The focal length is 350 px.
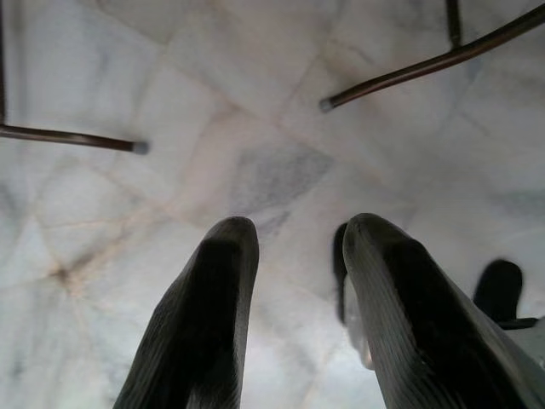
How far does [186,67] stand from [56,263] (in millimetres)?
496

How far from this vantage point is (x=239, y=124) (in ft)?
2.27

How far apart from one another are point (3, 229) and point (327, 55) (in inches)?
30.75

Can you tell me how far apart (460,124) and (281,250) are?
42.3cm

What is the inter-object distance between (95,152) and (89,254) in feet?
0.72

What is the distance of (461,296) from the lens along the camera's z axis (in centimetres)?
6.8

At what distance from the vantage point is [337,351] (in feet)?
2.18

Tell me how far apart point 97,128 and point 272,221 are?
43.5 cm

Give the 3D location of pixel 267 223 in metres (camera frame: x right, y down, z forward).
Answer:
(-0.013, 0.042, 0.683)

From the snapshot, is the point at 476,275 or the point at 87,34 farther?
the point at 87,34

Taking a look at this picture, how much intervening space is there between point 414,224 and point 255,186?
1.039 ft

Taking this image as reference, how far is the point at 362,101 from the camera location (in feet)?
2.21

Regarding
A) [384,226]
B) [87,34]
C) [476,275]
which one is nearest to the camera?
[384,226]

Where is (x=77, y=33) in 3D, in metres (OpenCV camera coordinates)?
(-0.472, -0.404, 0.818)

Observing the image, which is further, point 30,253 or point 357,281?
point 30,253

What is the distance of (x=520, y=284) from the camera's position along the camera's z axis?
639mm

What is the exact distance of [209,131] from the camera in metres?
0.70

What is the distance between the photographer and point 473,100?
0.66 m

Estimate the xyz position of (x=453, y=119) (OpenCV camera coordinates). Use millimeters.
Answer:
(346, -160, 659)

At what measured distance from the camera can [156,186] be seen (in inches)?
27.84

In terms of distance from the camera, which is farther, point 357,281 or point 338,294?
point 338,294

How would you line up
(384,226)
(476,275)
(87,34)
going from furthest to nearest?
(87,34) → (476,275) → (384,226)

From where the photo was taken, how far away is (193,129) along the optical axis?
702 mm
